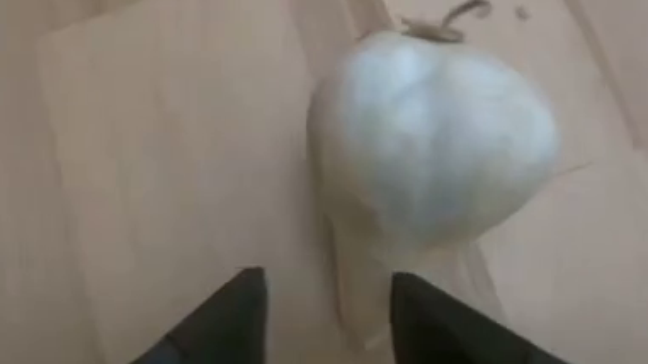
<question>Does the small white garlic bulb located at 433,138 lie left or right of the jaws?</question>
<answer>right</answer>
